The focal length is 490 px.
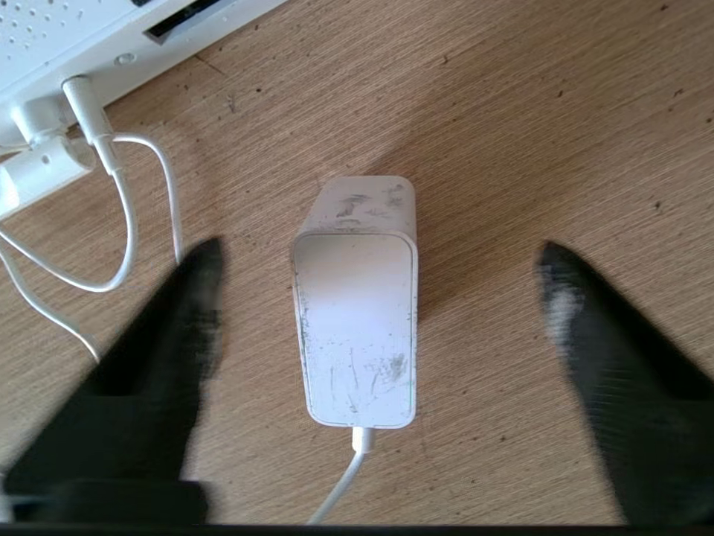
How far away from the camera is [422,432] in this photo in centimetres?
17.5

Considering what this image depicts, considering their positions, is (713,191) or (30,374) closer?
(713,191)

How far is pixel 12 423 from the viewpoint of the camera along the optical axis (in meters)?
0.199

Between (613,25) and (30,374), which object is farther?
(30,374)

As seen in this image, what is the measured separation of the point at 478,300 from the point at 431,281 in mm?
18

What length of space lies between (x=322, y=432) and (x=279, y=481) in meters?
0.027

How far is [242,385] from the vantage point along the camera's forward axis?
180 millimetres

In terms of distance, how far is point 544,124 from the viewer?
0.164 m

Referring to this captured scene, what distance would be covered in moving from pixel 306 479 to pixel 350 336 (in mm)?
89

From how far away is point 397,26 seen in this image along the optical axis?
16.1cm

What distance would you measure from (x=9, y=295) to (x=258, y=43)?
140mm

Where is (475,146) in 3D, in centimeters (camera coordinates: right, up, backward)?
(3.9, 4.1, -16.5)

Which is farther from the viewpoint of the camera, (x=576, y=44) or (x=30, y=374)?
(x=30, y=374)

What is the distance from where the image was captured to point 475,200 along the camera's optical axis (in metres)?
0.168

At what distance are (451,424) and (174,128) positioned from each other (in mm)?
144

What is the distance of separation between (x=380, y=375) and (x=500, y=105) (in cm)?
9.9

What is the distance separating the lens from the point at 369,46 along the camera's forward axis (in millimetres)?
162

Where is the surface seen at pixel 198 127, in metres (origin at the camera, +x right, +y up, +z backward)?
(-0.056, 0.049, -0.169)

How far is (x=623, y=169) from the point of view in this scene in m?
0.164

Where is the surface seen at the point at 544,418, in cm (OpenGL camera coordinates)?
(6.6, -5.3, -17.3)

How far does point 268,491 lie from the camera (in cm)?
18.4
